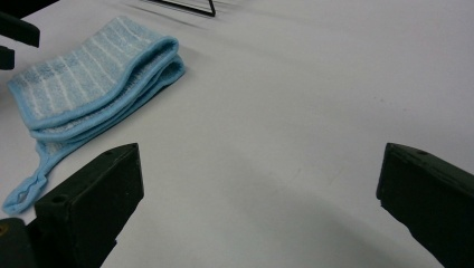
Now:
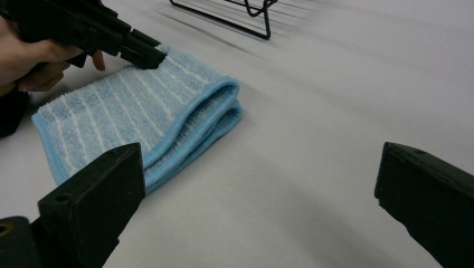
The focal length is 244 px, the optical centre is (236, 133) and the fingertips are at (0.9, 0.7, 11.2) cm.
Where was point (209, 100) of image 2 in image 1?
[155, 56]
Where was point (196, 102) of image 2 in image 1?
[141, 55]
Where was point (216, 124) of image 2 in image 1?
[161, 75]
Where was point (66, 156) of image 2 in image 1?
[35, 107]
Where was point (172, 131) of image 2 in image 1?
[122, 78]
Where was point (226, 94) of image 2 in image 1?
[168, 50]
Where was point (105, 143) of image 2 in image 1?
[69, 95]
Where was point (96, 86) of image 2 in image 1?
[63, 56]
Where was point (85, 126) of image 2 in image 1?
[53, 85]
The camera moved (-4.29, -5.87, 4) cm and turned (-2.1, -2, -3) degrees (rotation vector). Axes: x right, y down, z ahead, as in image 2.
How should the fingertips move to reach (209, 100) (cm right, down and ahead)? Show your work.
In image 1: (155, 56)
Lens distortion: small
Without the rotation = (155, 56) rotated by (2.1, 2, 3) degrees = (168, 43)
Disparity in y = 43 - 100 = -57 px
Pixels from centre = 43 - 133 = -90 px
Depth = (focal length · move down - pixels from centre · move ahead) / disparity = (244 · (-5.87) - (-90) · 4) / (-57) = (-1432.28 - (-360)) / (-57) = -1072.28 / (-57) = 18.8 cm
Right of the camera = (x - centre x) · depth / focal length = (209 - 236) · 18.8 / 244 = -2.1 cm
Down from the camera = (y - centre y) · depth / focal length = (100 - 133) · 18.8 / 244 = -2.5 cm
From the fingertips = (right, down, depth) - fingertips = (-2.1, -2.5, 18.8) - (0.9, 0.7, 11.2) = (-3.0, -3.2, 7.6) cm
Would closing now pinch that exact spot? no
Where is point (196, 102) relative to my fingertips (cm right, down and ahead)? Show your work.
In image 1: (141, 55)
Lens distortion: small
Without the rotation = (141, 55) rotated by (2.1, 2, 3) degrees = (154, 41)
Disparity in y = 41 - 102 = -61 px
Pixels from centre = 41 - 133 = -92 px
Depth = (focal length · move down - pixels from centre · move ahead) / disparity = (244 · (-5.87) - (-92) · 4) / (-61) = (-1432.28 - (-368)) / (-61) = -1064.28 / (-61) = 17.4 cm
Right of the camera = (x - centre x) · depth / focal length = (196 - 236) · 17.4 / 244 = -2.9 cm
Down from the camera = (y - centre y) · depth / focal length = (102 - 133) · 17.4 / 244 = -2.2 cm
From the fingertips = (right, down, depth) - fingertips = (-2.9, -2.2, 17.4) - (0.9, 0.7, 11.2) = (-3.8, -2.9, 6.2) cm
Would closing now pinch that exact spot? no
